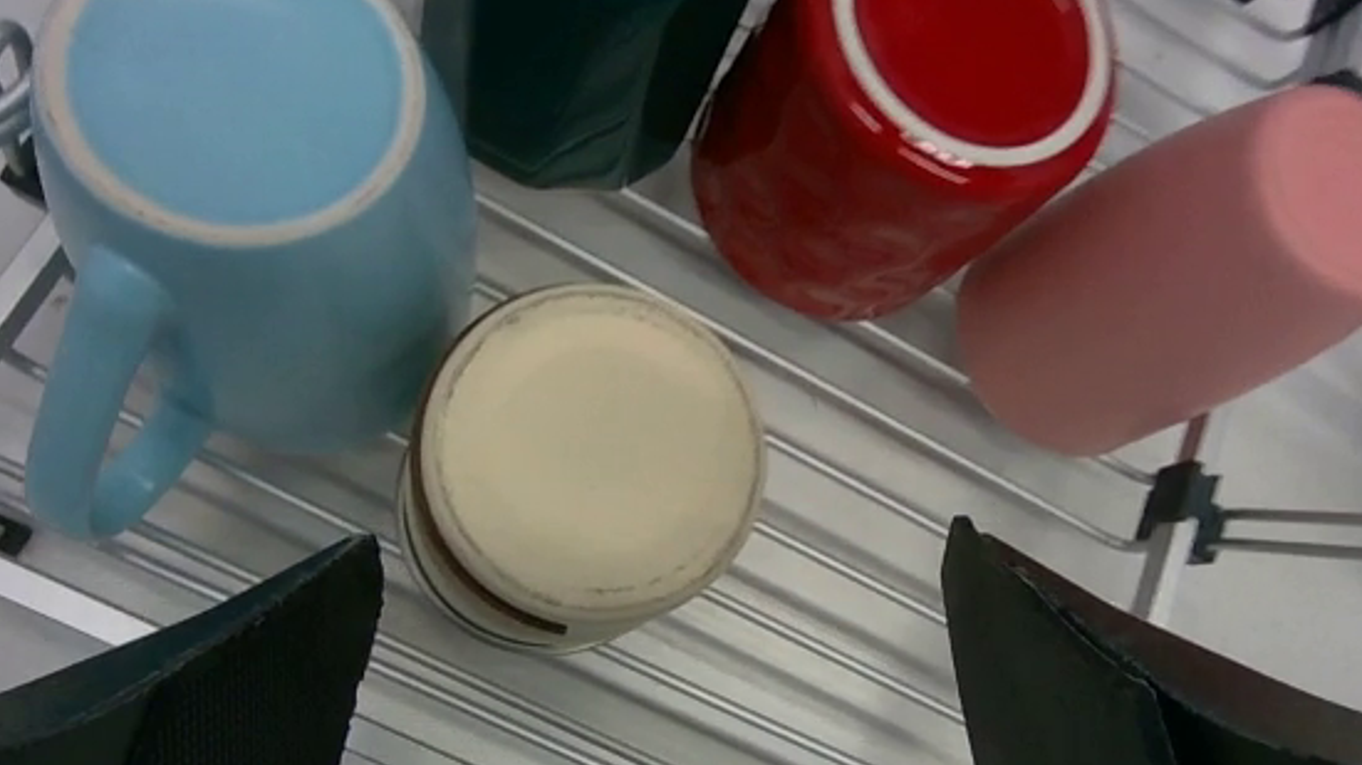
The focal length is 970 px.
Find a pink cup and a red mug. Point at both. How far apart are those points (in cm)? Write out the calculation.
Pink cup: at (1251, 238), depth ≈ 20.6 cm
Red mug: at (922, 90), depth ≈ 20.8 cm
Offset across the image ≈ 7.8 cm
Depth offset = 20.8 − 20.6 = 0.2 cm
Total distance = √(offset across the image² + depth offset²) = √(7.8² + 0.2²) = 7.8 cm
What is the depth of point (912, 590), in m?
0.329
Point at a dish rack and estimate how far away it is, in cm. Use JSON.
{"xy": [761, 753], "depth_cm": 30.4}
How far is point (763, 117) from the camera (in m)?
0.232
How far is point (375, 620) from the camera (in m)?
0.162
